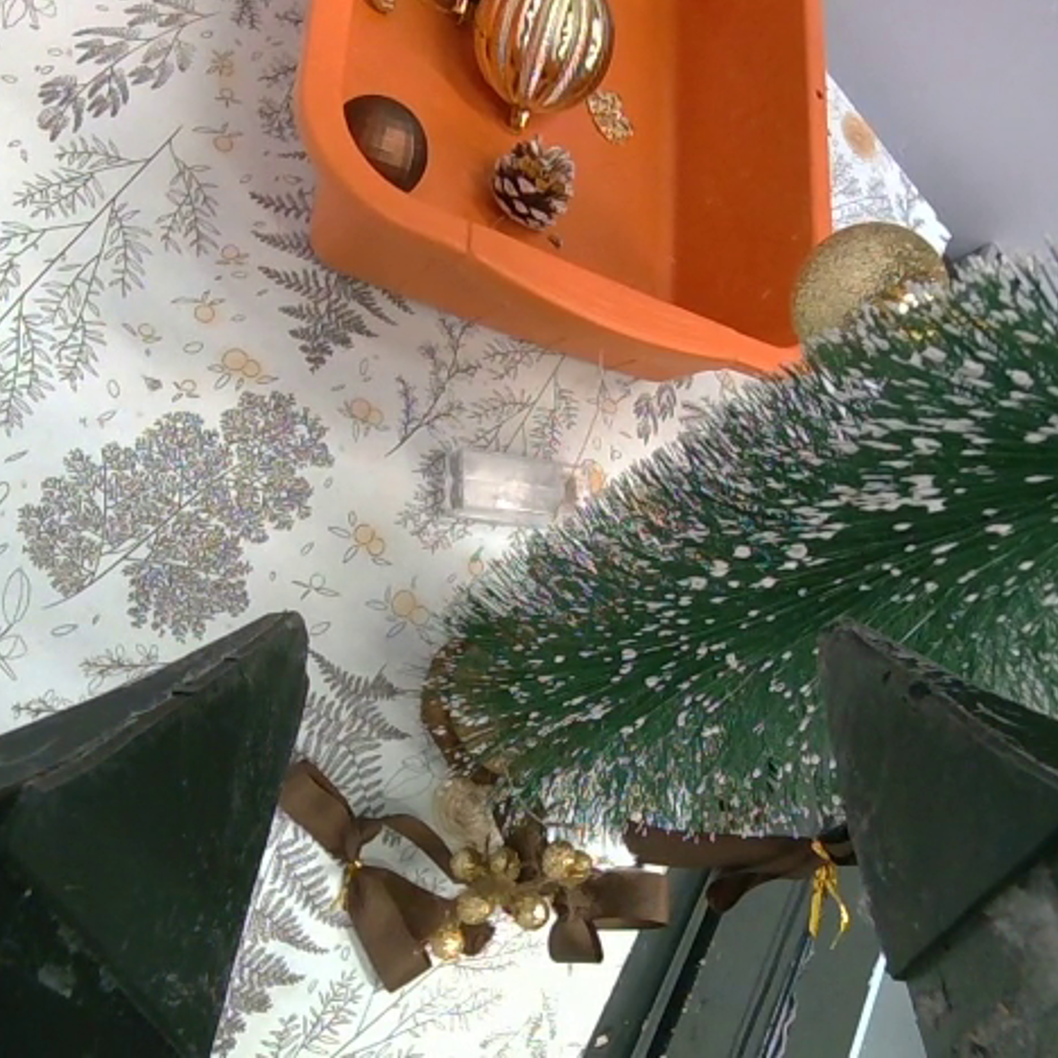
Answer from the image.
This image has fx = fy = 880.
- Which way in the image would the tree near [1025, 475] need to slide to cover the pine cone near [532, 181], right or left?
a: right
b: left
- b
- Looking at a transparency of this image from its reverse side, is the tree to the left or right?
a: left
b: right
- a
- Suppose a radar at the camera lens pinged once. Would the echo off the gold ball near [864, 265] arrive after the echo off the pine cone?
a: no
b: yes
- a
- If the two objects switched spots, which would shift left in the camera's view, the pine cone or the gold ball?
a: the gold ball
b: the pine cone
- a
